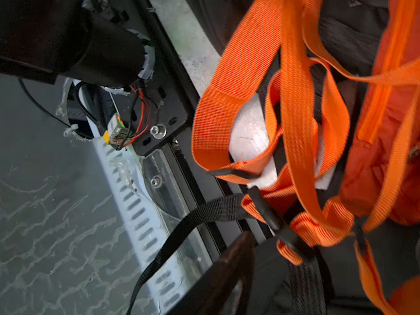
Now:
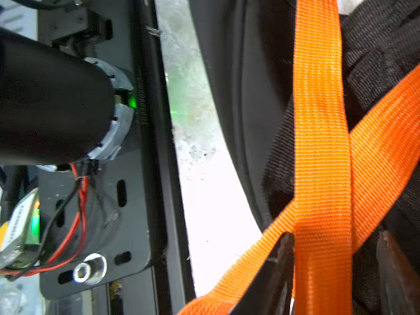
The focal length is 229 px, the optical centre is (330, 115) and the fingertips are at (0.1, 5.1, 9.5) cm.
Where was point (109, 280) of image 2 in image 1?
[169, 134]
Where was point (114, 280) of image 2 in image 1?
[172, 136]
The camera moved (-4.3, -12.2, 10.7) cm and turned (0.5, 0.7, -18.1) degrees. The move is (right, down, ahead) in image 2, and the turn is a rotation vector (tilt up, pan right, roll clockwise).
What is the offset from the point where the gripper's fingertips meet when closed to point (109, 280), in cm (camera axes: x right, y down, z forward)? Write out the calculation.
Match in image 1: (169, 134)
Lens distortion: small
With the camera's turn undone = (169, 134) rotated by (-0.5, -0.7, 18.1) degrees = (167, 84)
Parallax in y = 84 - 280 = -196 px
Pixels from centre = 84 - 115 = -31 px
Depth = (focal length × move down - pixels from centre × move ahead) / parallax = (229 × (-12.2) - (-31) × 10.7) / (-196) = (-2793.8 - (-331.7)) / (-196) = -2462.1 / (-196) = 12.6 cm
Right of the camera ≈ -12.3 cm
Down from the camera ≈ 8.5 cm
From the fingertips = (right, down, depth) - fingertips = (-12.3, 8.5, 12.6) - (0.1, 5.1, 9.5) = (-12.4, 3.4, 3.1) cm
Is that point where the fingertips would close? no
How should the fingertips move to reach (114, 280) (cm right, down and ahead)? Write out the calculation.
Match in image 1: (172, 136)
Lens distortion: small
With the camera's turn undone = (172, 136) rotated by (-0.5, -0.7, 18.1) degrees = (169, 87)
Parallax in y = 87 - 280 = -193 px
Pixels from centre = 87 - 115 = -28 px
Depth = (focal length × move down - pixels from centre × move ahead) / parallax = (229 × (-12.2) - (-28) × 10.7) / (-193) = (-2793.8 - (-299.6)) / (-193) = -2494.2 / (-193) = 12.9 cm
Right of the camera ≈ -12.3 cm
Down from the camera ≈ 8.7 cm
From the fingertips = (right, down, depth) - fingertips = (-12.3, 8.7, 12.9) - (0.1, 5.1, 9.5) = (-12.4, 3.6, 3.4) cm
Is that point where the fingertips would close? no
